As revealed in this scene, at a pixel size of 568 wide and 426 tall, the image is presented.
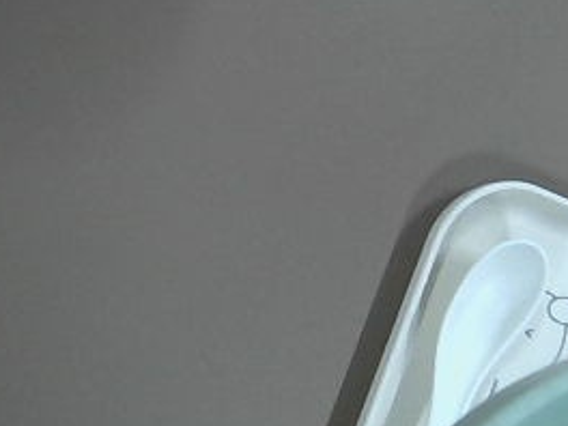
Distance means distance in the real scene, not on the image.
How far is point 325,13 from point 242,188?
2.75 inches

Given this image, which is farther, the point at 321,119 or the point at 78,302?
the point at 321,119

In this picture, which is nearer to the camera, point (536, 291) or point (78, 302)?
point (78, 302)

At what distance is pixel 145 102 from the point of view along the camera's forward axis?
343 millimetres

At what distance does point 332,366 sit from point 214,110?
0.11 m

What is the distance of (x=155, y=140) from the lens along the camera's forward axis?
0.35 m

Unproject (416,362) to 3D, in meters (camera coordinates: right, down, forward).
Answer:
(0.051, 0.058, 0.387)

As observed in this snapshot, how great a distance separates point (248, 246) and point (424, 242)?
73 mm

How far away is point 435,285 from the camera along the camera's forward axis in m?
0.39

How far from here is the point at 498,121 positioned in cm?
39.7

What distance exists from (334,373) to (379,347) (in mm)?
21

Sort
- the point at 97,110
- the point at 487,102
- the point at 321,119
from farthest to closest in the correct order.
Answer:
1. the point at 487,102
2. the point at 321,119
3. the point at 97,110

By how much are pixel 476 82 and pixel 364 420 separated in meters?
0.14

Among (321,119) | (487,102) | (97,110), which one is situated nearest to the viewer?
(97,110)

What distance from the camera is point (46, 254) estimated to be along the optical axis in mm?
337

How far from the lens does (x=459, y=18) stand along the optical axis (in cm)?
38.4

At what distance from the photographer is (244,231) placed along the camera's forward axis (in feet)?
1.19

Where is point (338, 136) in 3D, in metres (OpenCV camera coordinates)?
(0.020, -0.028, 0.372)

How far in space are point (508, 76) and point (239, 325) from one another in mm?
144

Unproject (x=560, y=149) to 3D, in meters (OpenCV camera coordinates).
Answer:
(0.111, -0.026, 0.409)

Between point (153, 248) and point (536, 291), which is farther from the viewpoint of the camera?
point (536, 291)

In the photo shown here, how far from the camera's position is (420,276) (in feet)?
1.24

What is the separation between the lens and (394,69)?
37.7cm
